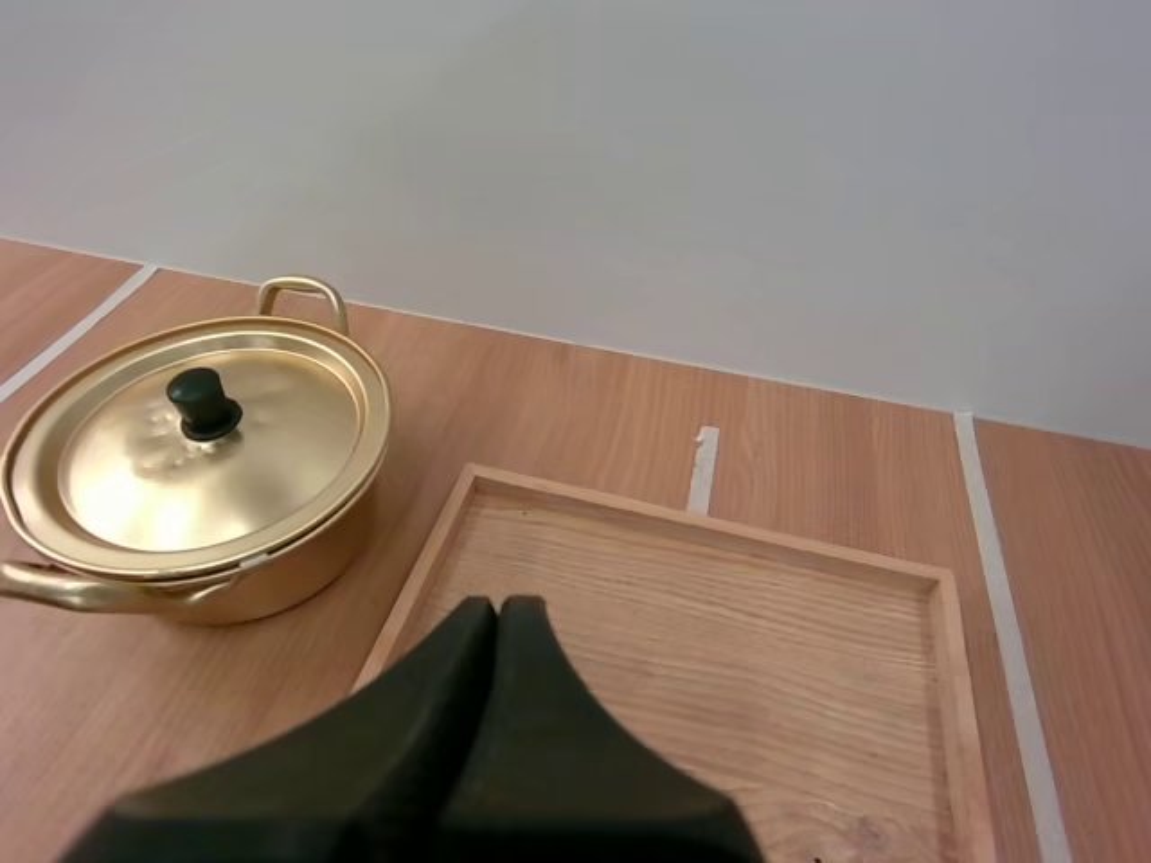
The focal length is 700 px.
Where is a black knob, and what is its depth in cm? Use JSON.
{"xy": [209, 414], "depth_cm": 31.5}
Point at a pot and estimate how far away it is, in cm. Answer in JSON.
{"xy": [189, 480], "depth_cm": 30.7}
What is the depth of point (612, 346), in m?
0.498
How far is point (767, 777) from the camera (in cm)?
29.2
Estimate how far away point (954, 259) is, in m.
0.393
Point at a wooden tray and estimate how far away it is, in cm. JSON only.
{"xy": [788, 669], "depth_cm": 32.6}
